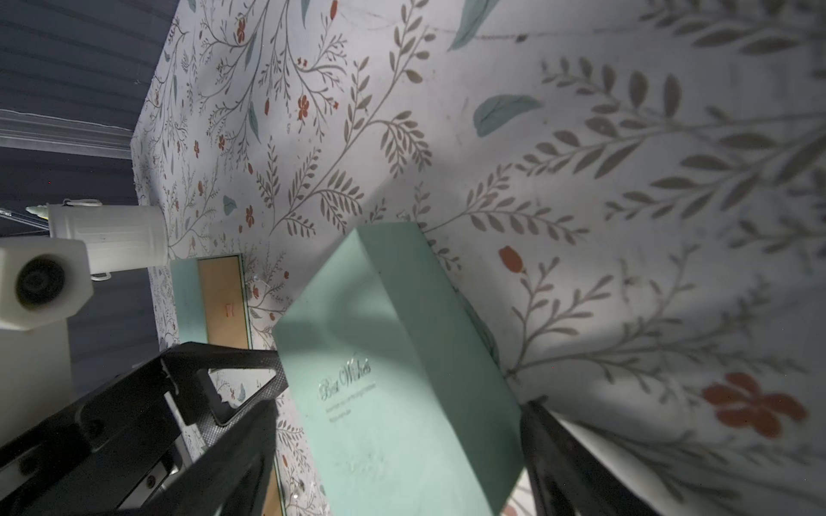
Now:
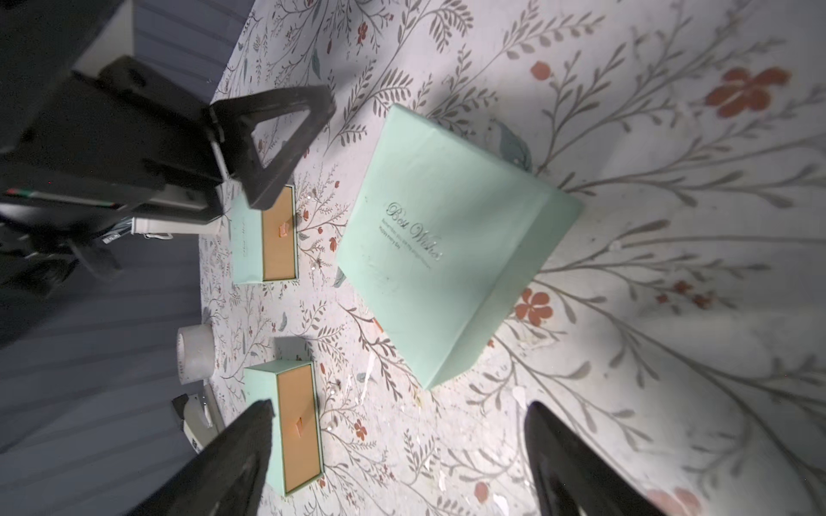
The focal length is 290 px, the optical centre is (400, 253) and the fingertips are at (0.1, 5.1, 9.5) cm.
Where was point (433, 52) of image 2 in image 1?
[386, 172]
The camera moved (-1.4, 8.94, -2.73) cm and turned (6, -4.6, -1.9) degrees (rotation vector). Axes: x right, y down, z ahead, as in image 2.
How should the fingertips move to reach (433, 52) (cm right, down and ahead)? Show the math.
In image 1: (386, 172)
Lens distortion: small
With the camera's turn undone = (386, 172) rotated by (-6, 4.6, 1.9) degrees = (412, 204)
Shift in y = 204 − 52 = 152 px
Pixels from centre = 204 − 253 = -49 px
Depth = (focal length × move down − pixels from centre × move ahead) ÷ shift = (290 × 8.94 − (-49) × (-2.73)) ÷ 152 = (2592.6 − 133.77) ÷ 152 = 2458.83 ÷ 152 = 16.2 cm
Right of the camera ≈ 1.9 cm
Down from the camera ≈ -10.5 cm
Offset = (right, down, depth) − fingertips = (1.9, -10.5, 16.2) − (0.1, 5.1, 9.5) = (1.8, -15.6, 6.7) cm
Is that point where the fingertips would close? no
